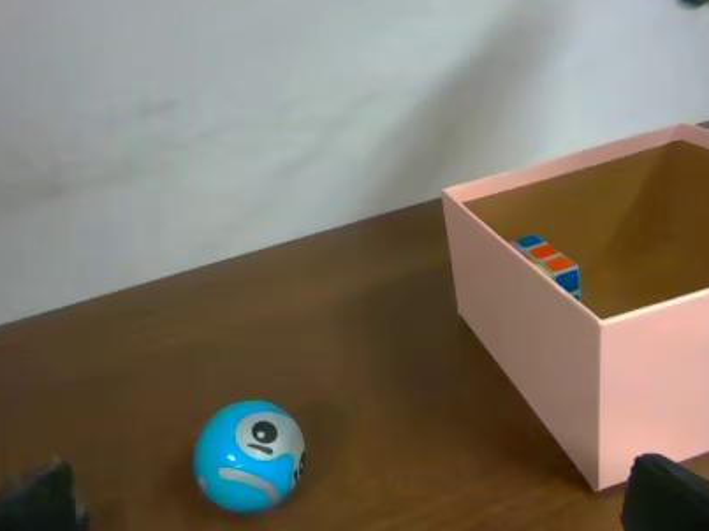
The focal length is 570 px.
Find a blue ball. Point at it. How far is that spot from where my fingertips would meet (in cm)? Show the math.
Where the fingertips would meet: at (353, 488), depth ≈ 9.5 cm
Blue ball: at (248, 459), depth ≈ 28.5 cm
Ahead = object depth - fingertip depth = 28.5 - 9.5 = 19.0 cm
Right of the fingertips ≈ -5.4 cm
Down from the fingertips ≈ 5.3 cm
Straight-line distance = √(ahead² + right² + down²) = √(19.0² + (-5.4)² + 5.3²) = 20.5 cm
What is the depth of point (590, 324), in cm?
23.9
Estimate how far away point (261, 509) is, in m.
0.296
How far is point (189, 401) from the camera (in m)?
0.418
